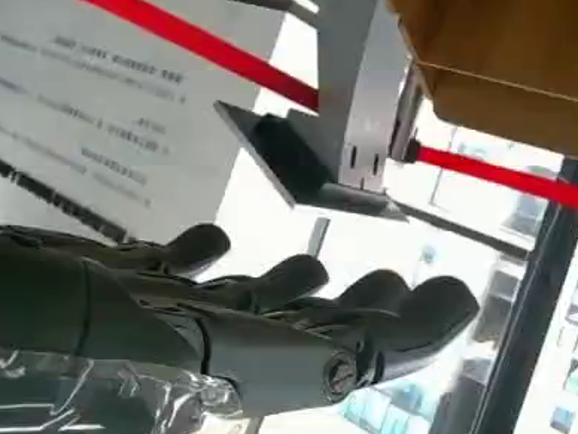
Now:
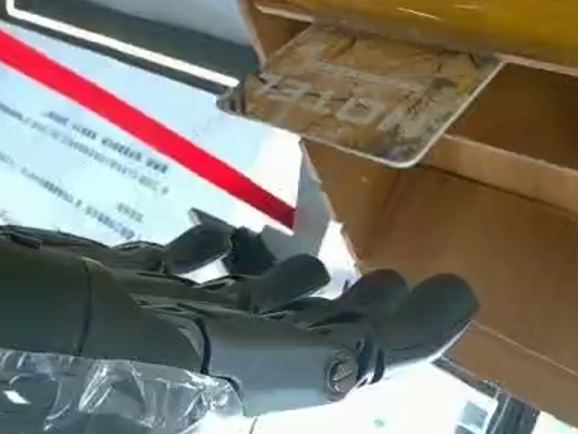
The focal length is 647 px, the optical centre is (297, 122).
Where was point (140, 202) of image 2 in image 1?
[160, 114]
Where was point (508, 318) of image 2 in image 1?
[572, 79]
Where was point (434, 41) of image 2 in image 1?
out of view
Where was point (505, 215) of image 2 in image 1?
out of view
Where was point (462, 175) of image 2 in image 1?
out of view
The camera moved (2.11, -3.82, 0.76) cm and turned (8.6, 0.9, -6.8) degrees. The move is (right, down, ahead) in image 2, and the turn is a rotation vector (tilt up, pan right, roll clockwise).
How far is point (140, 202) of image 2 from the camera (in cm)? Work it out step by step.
Same point in image 1: (160, 114)
Lens distortion: small
Corrected for the turn = (160, 114) rotated by (-8.6, -0.9, 6.8) degrees = (144, 195)
Parallax in y = 195 − 202 = -7 px, too small to triangulate
Depth by eye ≈ 337.9 cm
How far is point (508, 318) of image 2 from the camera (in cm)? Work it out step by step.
Same point in image 1: (572, 79)
Lens distortion: small
Corrected for the turn = (572, 79) rotated by (-8.6, -0.9, 6.8) degrees = (559, 208)
Parallax in y = 208 − 318 = -110 px
Pixels from centre = 208 − 122 = 86 px
Depth = (focal length × move down − pixels from centre × move ahead) ÷ parallax = (647 × (-3.82) − 86 × 0.76) ÷ (-110) = (-2471.54 − 65.36) ÷ (-110) = -2536.9 ÷ (-110) = 23.1 cm
